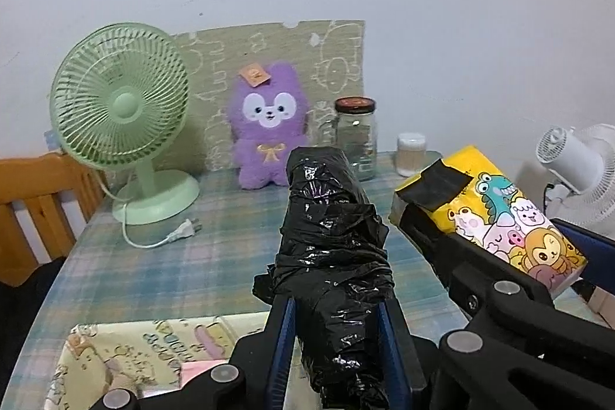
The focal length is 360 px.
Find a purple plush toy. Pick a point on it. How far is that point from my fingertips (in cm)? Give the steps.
Where the fingertips would meet: pixel (332, 306), depth: about 13.1 cm
Purple plush toy: pixel (267, 123), depth: about 59.2 cm
Ahead = object depth - fingertip depth = 59.2 - 13.1 = 46.1 cm
Right of the fingertips: about -11.0 cm
Down from the fingertips: about -18.7 cm
Straight-line distance = sqrt(ahead^2 + right^2 + down^2) = sqrt(46.1^2 + (-11.0)^2 + (-18.7)^2) = 50.9 cm
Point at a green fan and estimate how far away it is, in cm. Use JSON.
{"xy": [124, 114], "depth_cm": 41.3}
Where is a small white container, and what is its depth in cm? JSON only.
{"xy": [411, 152], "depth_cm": 64.2}
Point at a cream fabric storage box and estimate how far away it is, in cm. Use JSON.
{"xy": [95, 348], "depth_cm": 24.1}
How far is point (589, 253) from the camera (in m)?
0.114
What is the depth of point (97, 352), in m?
0.244
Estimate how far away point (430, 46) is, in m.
0.664
